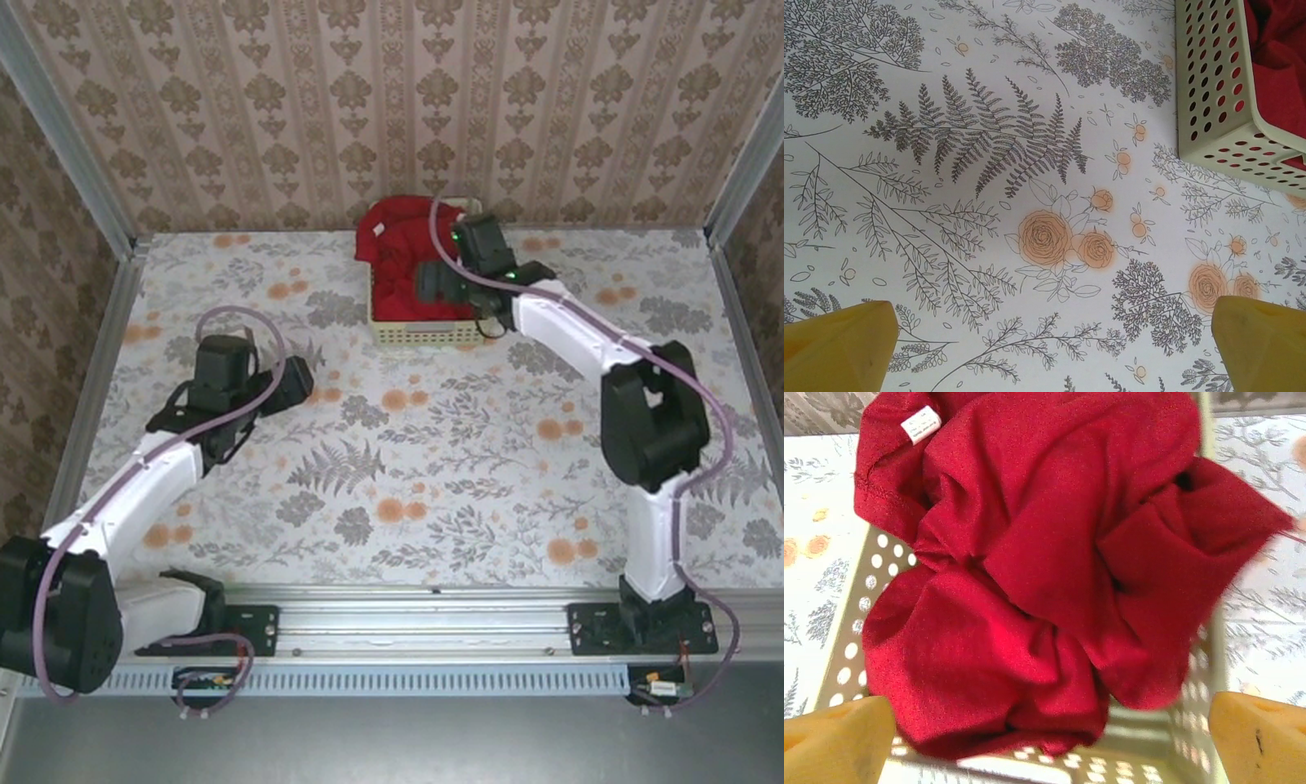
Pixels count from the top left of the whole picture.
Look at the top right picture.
how far ahead of the gripper tips is the basket located at x=1228, y=106 along its axis
17.2 cm more.

Which horizontal and vertical shift centers the end effector on the basket located at x=1228, y=106?
13.3 cm to the right and 3.0 cm up, then it's aligned.

